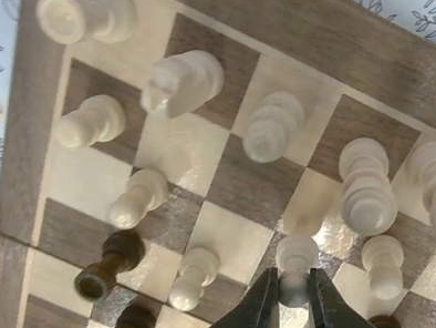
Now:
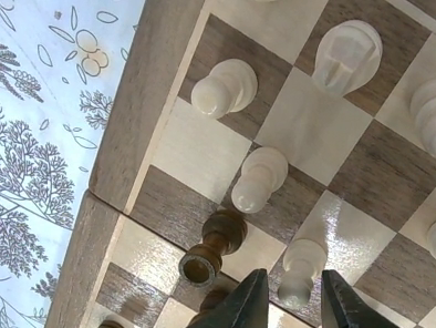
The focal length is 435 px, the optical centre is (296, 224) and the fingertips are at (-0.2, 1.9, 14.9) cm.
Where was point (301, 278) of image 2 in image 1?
[192, 282]
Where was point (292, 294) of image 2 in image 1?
[185, 297]
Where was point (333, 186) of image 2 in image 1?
[211, 197]
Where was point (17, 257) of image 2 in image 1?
out of view
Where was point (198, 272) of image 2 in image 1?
[93, 289]
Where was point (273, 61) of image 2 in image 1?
[134, 93]
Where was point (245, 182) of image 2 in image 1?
[123, 202]
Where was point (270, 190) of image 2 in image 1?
[148, 206]
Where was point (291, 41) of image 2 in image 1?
[145, 74]
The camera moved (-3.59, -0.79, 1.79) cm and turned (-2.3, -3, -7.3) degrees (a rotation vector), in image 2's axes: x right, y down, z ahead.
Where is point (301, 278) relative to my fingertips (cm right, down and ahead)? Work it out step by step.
Same point in image 1: (192, 282)
Lens distortion: small
Without the rotation = (192, 282) rotated by (2.3, 3, 7.3) degrees = (211, 252)
Disparity in x = 211 - 301 = -90 px
Pixels from centre = 211 - 296 = -85 px
Depth = (focal length * move right - pixels from centre * move ahead) / disparity = (435 * (-3.59) - (-85) * 1.79) / (-90) = (-1561.65 - (-152.15)) / (-90) = -1409.5 / (-90) = 15.7 cm
Right of the camera = (x - centre x) * depth / focal length = (301 - 296) * 15.7 / 435 = 0.2 cm
Down from the camera = (y - centre y) * depth / focal length = (278 - 224) * 15.7 / 435 = 1.9 cm
From the fingertips = (right, down, depth) - fingertips = (0.2, 1.9, 15.7) - (-0.2, 1.9, 14.9) = (0.4, 0.0, 0.8) cm
Between the fingers? yes
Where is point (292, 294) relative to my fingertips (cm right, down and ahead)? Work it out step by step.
Same point in image 1: (185, 297)
Lens distortion: small
Without the rotation = (185, 297) rotated by (2.3, 3, 7.3) degrees = (202, 265)
Disparity in x = 202 - 292 = -90 px
Pixels from centre = 202 - 296 = -94 px
Depth = (focal length * move right - pixels from centre * move ahead) / disparity = (435 * (-3.59) - (-94) * 1.79) / (-90) = (-1561.65 - (-168.26)) / (-90) = -1393.39 / (-90) = 15.5 cm
Right of the camera = (x - centre x) * depth / focal length = (292 - 296) * 15.5 / 435 = -0.1 cm
Down from the camera = (y - centre y) * depth / focal length = (294 - 224) * 15.5 / 435 = 2.5 cm
From the fingertips = (right, down, depth) - fingertips = (-0.1, 2.5, 15.5) - (-0.2, 1.9, 14.9) = (0.1, 0.6, 0.6) cm
Between the fingers? yes
